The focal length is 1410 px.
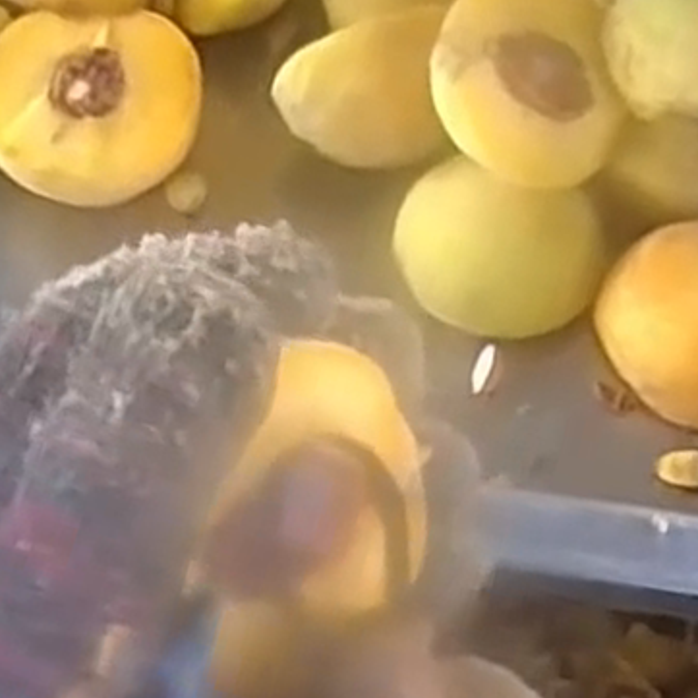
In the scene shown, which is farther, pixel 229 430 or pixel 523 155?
pixel 523 155

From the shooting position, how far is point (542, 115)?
41.0 centimetres

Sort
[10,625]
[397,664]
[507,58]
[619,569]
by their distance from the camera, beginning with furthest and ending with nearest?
[507,58] > [619,569] > [397,664] > [10,625]

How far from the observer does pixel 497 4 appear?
41.6cm

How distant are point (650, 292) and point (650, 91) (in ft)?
0.193

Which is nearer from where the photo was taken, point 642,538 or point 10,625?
point 10,625

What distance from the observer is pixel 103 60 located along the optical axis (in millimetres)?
449

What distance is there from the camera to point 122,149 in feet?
1.448

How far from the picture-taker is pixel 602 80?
16.47 inches

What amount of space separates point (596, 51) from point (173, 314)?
239 mm

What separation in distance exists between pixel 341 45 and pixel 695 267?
125mm

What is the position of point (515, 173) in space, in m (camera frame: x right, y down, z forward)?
(0.049, -0.052, 0.414)

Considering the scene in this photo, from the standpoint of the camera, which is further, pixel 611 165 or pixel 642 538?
pixel 611 165

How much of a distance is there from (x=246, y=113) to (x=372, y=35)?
95mm

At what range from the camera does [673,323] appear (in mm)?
403

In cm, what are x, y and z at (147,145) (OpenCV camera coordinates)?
(-6.1, -6.3, 44.4)

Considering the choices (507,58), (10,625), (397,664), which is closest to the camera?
(10,625)

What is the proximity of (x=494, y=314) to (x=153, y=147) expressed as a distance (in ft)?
0.385

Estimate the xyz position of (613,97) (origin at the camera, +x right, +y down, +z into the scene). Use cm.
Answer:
(8.0, -7.6, 41.9)

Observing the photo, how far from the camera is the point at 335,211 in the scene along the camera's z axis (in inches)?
20.00

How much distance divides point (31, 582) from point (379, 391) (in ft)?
0.234

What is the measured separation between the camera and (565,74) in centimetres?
41.4

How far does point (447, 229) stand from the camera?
1.408 ft
